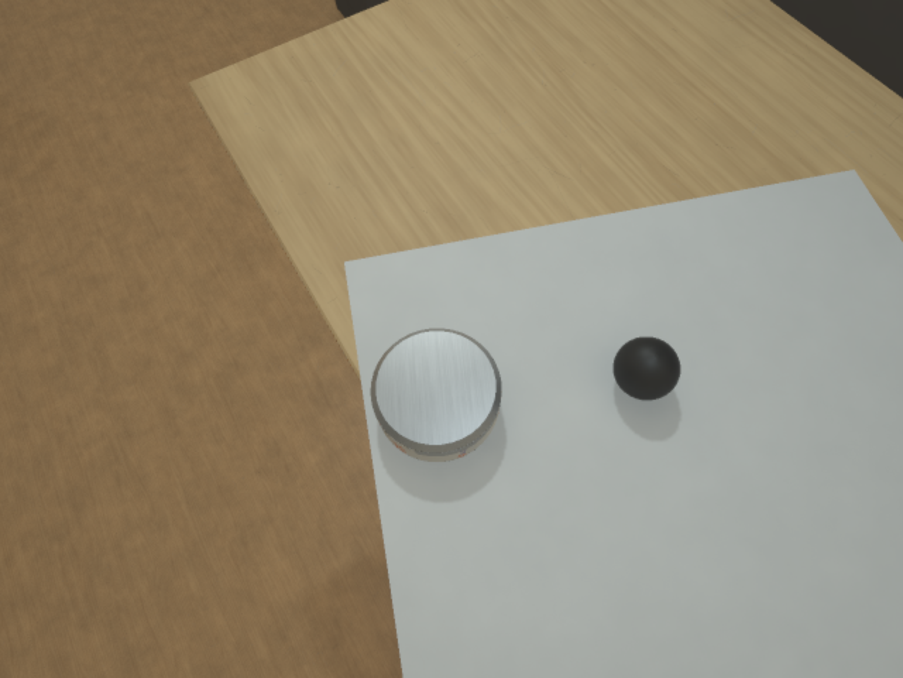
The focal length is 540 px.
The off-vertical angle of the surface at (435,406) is 90°.
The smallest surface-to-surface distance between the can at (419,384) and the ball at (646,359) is 7.7 cm.
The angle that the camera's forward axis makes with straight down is 25°.
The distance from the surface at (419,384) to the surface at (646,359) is 14.5 cm.
